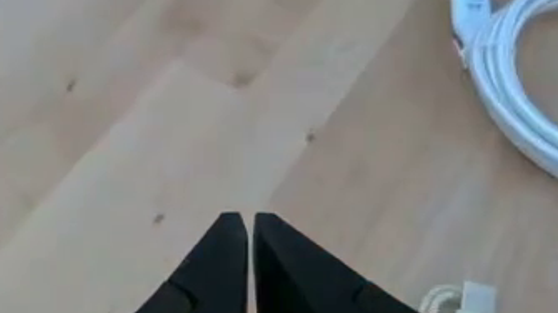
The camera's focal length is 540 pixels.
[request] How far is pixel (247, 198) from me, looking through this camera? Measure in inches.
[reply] 10.2 in
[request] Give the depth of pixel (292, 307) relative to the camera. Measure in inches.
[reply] 3.1 in
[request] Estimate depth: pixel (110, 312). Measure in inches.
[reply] 9.1 in
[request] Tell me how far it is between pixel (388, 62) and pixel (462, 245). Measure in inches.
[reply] 4.1 in
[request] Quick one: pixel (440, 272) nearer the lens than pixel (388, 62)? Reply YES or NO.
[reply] YES
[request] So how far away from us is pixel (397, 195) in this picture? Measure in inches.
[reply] 10.2 in
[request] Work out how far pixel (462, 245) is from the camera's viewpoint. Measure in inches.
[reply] 9.7 in
